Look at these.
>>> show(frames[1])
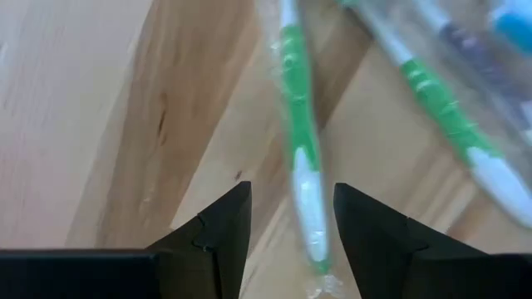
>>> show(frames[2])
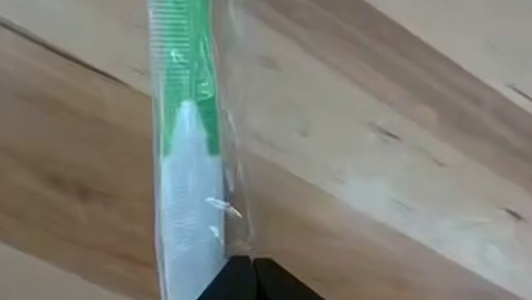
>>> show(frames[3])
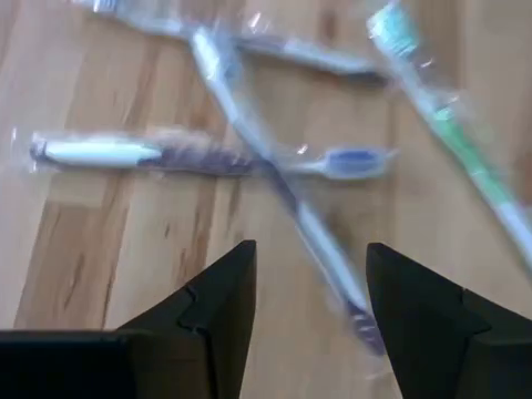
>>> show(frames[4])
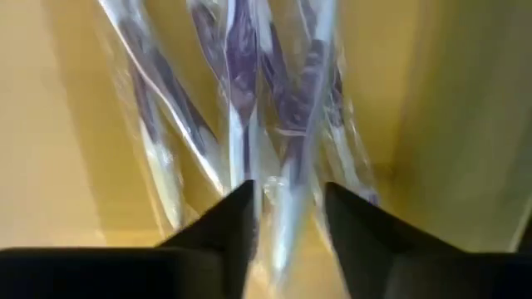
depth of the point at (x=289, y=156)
about 14.3 centimeters

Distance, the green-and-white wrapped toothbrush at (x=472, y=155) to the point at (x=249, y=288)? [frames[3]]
about 16.9 centimeters

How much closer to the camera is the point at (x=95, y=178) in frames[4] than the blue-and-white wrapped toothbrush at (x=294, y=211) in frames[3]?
4.7 centimeters

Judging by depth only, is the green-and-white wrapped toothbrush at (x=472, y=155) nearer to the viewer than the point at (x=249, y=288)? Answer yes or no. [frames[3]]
no

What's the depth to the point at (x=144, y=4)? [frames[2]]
about 11.5 centimeters

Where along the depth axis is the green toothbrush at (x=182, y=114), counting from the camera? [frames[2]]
about 11.7 centimeters

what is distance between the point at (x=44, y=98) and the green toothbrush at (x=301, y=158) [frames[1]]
about 12.0 centimeters

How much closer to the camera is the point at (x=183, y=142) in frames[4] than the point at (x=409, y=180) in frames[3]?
5.2 centimeters

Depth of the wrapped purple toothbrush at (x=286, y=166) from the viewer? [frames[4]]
about 14.5 centimeters

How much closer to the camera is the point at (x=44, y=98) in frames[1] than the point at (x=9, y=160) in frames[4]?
2.0 centimeters

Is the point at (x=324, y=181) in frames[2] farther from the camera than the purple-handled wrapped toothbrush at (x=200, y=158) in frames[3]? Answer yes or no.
no

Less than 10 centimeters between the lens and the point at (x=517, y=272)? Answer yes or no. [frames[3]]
no

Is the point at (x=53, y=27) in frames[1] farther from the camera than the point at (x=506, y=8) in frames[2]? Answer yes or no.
no

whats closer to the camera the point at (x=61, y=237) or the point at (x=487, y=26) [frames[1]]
the point at (x=487, y=26)

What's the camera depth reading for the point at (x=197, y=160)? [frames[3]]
about 20.0 centimeters

